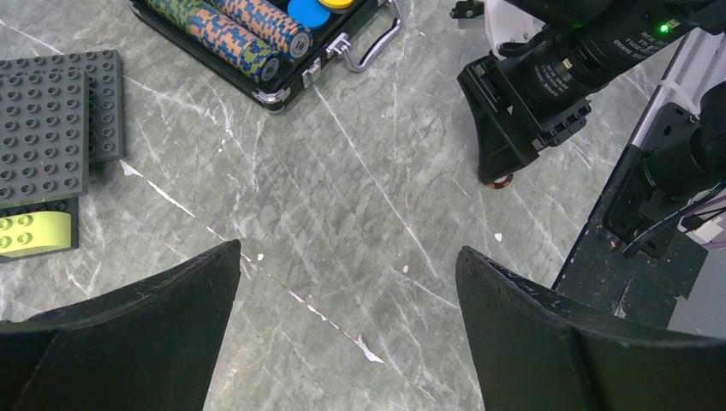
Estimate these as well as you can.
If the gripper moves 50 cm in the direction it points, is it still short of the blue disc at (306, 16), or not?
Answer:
nope
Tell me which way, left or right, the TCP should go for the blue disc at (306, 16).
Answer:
Left, as far as I can tell.
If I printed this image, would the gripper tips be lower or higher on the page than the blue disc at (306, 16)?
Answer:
In the image, the gripper tips appear lower than the blue disc at (306, 16).
